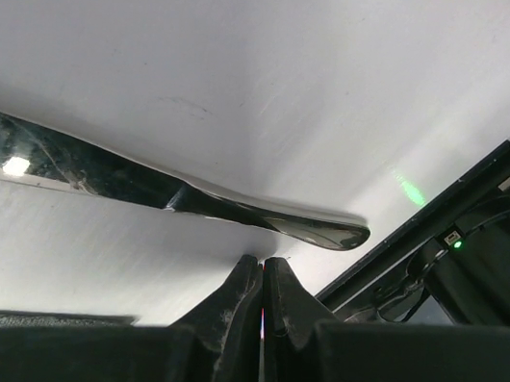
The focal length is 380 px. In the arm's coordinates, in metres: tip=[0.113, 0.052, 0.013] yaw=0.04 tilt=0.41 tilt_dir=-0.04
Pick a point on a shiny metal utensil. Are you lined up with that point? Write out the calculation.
Shiny metal utensil: pixel (28, 153)
Going straight down, the gripper lands at: (260, 258)
Gap right in the picture: about -0.052 m
Gap up in the picture: about 0.075 m
Picture right, in the arm's axes = (cos(yaw), sin(yaw)) = (cos(0.04), sin(0.04)) = (0.999, 0.040)
Picture up, in the arm's axes = (-sin(yaw), cos(yaw)) = (-0.040, 0.999)
Move = gap right * picture right + gap up * picture up = -0.052 * (0.999, 0.040) + 0.075 * (-0.040, 0.999) = (-0.055, 0.073) m
New position = tip + move = (0.113, 0.052) + (-0.055, 0.073) = (0.058, 0.125) m
Distance to move = sqrt((-0.055)^2 + 0.073^2) = 0.091 m
Lined up (within 0.02 m)? 0.091 >= 0.02, so no
